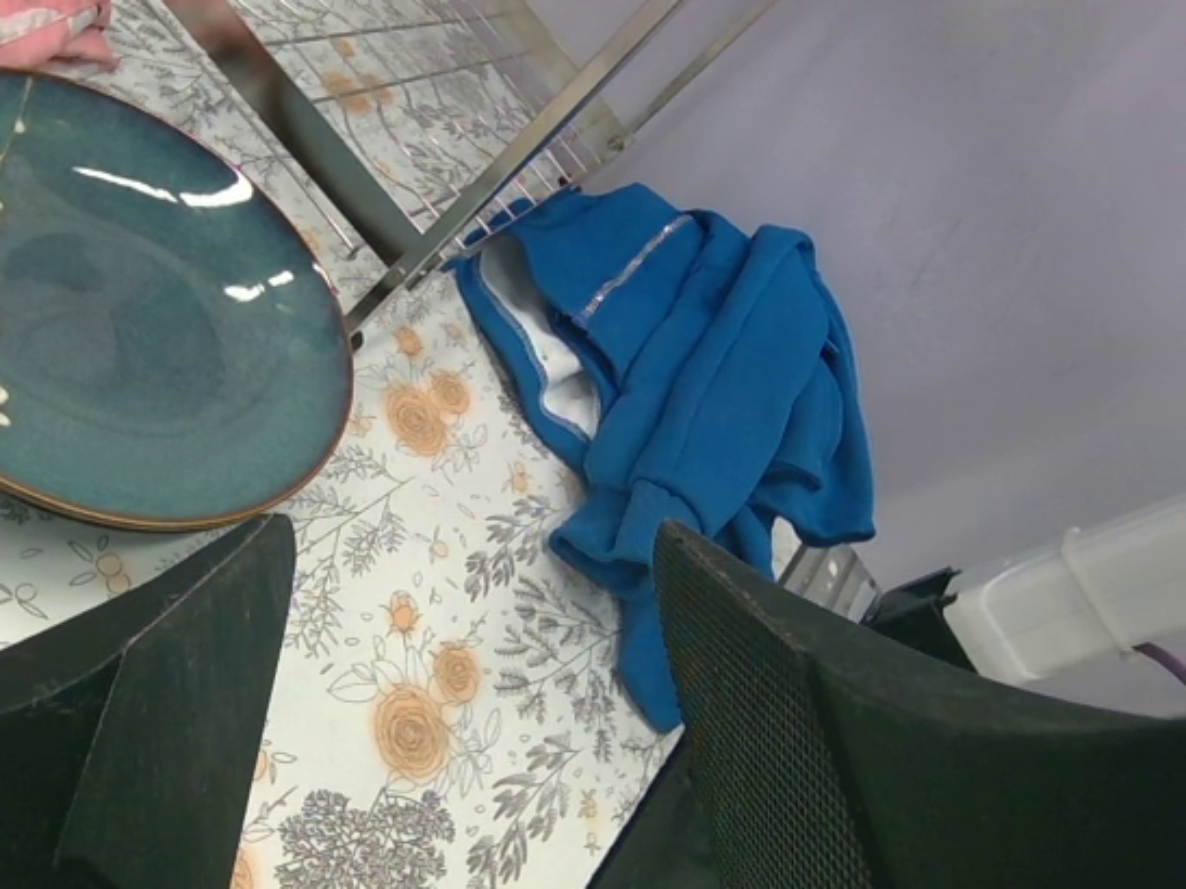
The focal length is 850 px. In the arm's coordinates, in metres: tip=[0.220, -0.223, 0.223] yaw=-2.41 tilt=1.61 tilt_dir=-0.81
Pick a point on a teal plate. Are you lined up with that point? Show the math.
Teal plate: at (70, 295)
Where the gripper would land if lowered vertically: (47, 821)
Error right in the image ≈ -0.064 m (measured parallel to the ground, though from here the point appears right of the landing spot)
Error up in the image ≈ 0.182 m
Image right, in the arm's axes = (cos(yaw), sin(yaw)) = (cos(-2.41), sin(-2.41)) = (-0.744, -0.668)
Image up, in the arm's axes = (-sin(yaw), cos(yaw)) = (0.668, -0.744)
Move = error right × image right + error up × image up = -0.064 × (-0.744, -0.668) + 0.182 × (0.668, -0.744) = (0.169, -0.093) m
Goal = tip + move = (0.220, -0.223) + (0.169, -0.093) = (0.389, -0.316) m
Length of the move = √(0.169² + (-0.093)²) = 0.193 m
Lined up (within 0.02 m)? 0.193 ≥ 0.02, so no
